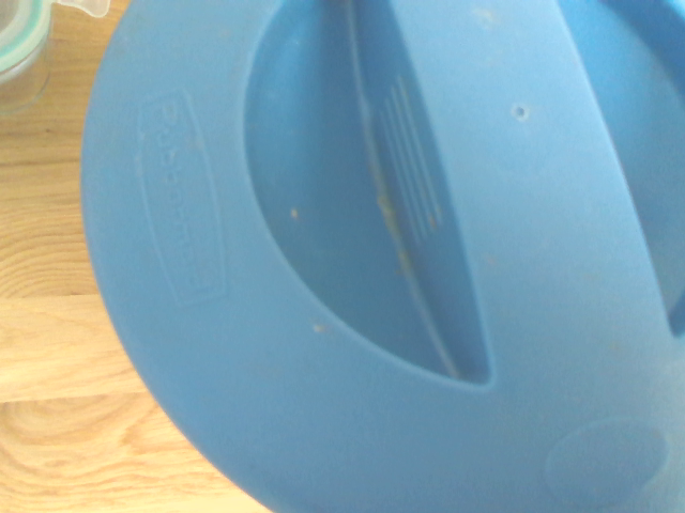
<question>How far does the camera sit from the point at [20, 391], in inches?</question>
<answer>12.5 inches.</answer>
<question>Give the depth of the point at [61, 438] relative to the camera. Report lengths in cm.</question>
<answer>31.3 centimetres.</answer>
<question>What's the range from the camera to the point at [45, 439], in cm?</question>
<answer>31.2 centimetres.</answer>
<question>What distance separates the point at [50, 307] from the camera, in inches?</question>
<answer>13.0 inches.</answer>
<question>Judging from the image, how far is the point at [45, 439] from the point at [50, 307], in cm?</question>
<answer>6.5 centimetres.</answer>
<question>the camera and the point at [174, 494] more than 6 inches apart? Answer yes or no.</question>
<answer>Yes.</answer>
